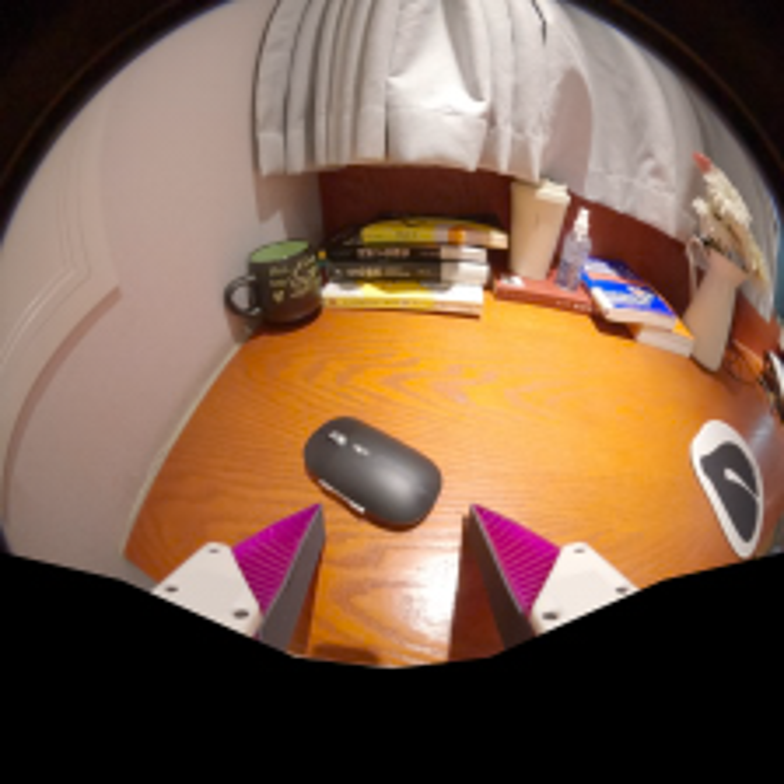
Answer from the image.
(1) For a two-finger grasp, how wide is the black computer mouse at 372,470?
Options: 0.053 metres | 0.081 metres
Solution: 0.053 metres
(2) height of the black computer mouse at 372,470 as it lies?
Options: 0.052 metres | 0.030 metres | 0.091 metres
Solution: 0.030 metres
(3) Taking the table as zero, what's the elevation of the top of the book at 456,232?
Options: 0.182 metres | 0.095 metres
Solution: 0.095 metres
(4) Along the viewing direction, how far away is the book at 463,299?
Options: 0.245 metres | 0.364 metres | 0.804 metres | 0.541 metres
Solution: 0.364 metres
